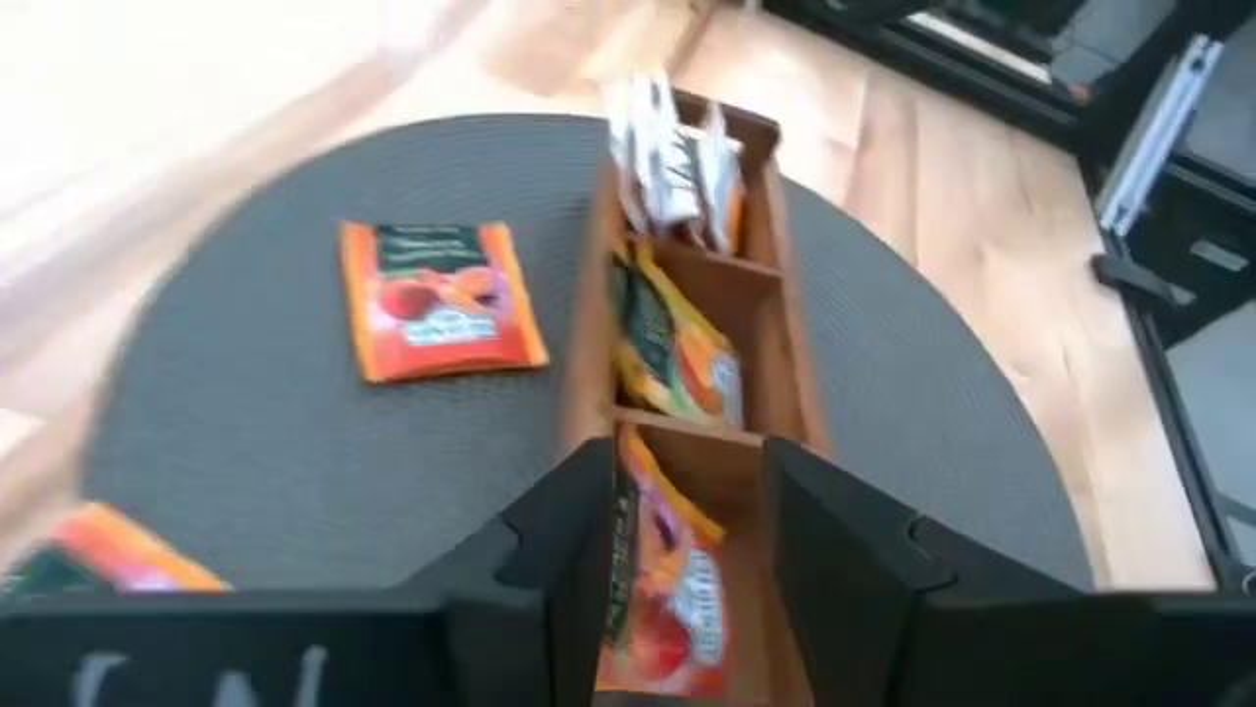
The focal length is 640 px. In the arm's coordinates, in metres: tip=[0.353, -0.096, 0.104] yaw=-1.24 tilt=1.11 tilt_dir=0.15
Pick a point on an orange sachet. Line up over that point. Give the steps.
Orange sachet: pixel (662, 590)
Going straight down, the gripper lands at: (551, 654)
Error right in the picture ≈ 0.021 m
Error up in the picture ≈ 0.009 m
Picture right, in the arm's axes = (cos(yaw), sin(yaw)) = (cos(-1.24), sin(-1.24)) = (0.325, -0.946)
Picture up, in the arm's axes = (-sin(yaw), cos(yaw)) = (0.946, 0.325)
Move = error right × picture right + error up × picture up = 0.021 × (0.325, -0.946) + 0.009 × (0.946, 0.325) = (0.015, -0.017) m
Target = tip + move = (0.353, -0.096) + (0.015, -0.017) = (0.368, -0.113) m
Distance to move = √(0.015² + (-0.017)²) = 0.023 m
Lined up to begin with (within 0.02 m)? 0.023 ≥ 0.02, so no
